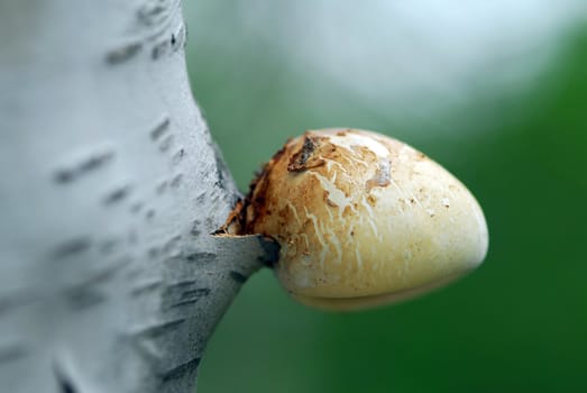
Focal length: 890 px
Looking at the mushroom at (361, 219), how wide is it?
=> The mushroom at (361, 219) is approximately 0.053 meters in width.
Quick one: depth of the mushroom at (361, 219)?
=> The range from the camera to the mushroom at (361, 219) is 0.188 meters.
